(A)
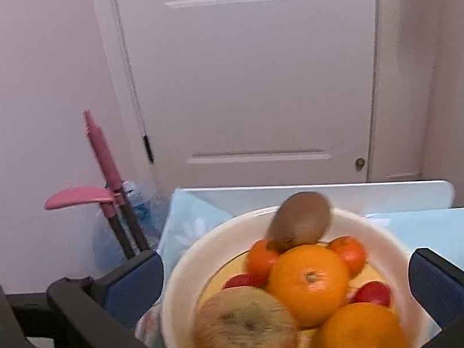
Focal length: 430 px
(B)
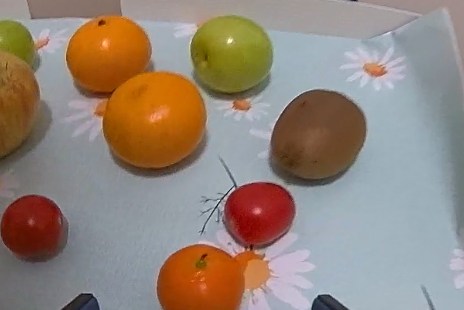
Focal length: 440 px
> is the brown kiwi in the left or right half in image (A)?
Right.
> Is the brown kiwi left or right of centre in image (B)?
Right.
